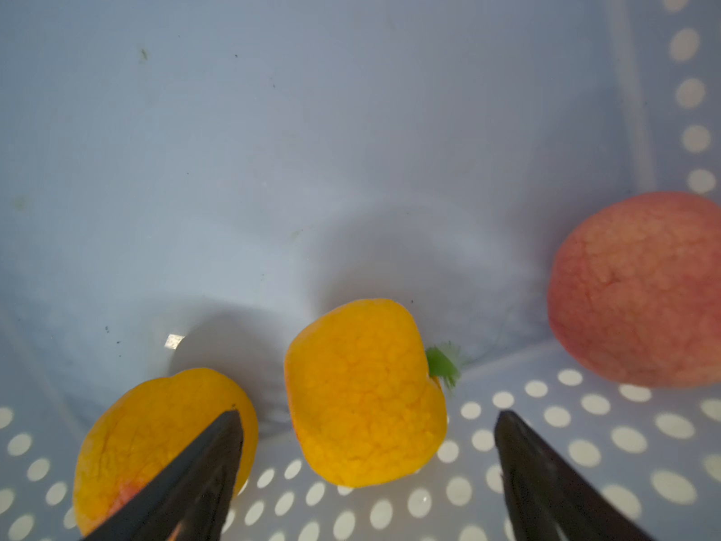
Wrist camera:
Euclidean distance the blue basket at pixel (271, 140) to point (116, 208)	76 mm
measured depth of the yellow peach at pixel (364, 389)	99 mm
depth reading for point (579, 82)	113 mm
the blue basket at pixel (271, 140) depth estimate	124 mm
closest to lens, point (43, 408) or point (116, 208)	point (116, 208)
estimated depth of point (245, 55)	116 mm
